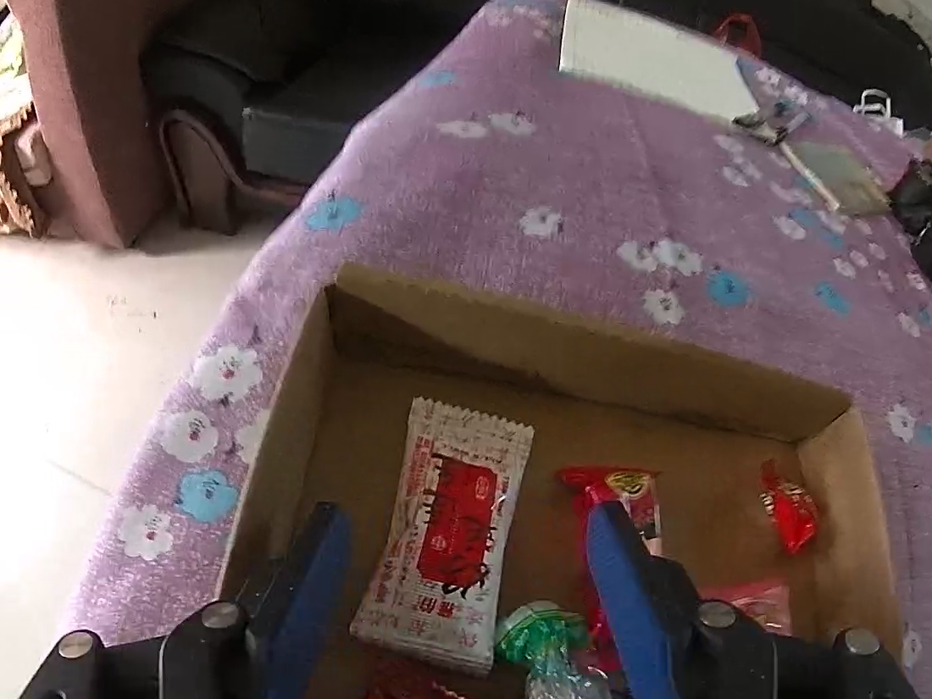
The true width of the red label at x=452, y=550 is 1.7cm.
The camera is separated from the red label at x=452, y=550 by 13.5cm.
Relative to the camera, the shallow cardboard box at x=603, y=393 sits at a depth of 17.6cm.
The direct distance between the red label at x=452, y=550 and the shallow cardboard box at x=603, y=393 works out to 7.7cm.
